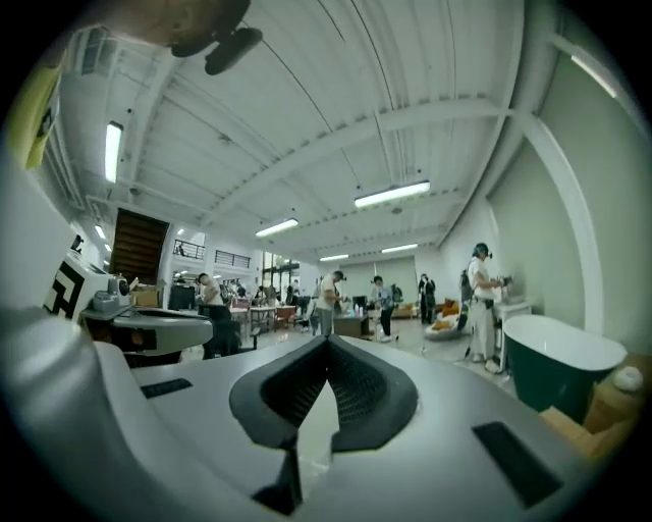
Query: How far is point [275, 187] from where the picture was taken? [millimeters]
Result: 2419
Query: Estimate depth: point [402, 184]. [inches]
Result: 95.1
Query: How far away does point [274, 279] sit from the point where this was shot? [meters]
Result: 5.059
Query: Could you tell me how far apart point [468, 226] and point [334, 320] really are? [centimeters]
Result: 359.0
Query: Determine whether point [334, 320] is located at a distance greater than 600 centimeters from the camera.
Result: No
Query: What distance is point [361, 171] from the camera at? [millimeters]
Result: 2170
